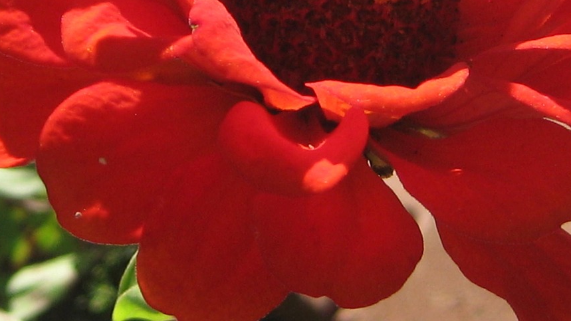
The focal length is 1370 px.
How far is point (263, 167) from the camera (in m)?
0.102
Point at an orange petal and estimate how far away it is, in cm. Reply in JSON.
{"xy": [387, 96], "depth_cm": 10.2}
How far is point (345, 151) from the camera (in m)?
0.104
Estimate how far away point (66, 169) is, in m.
0.106
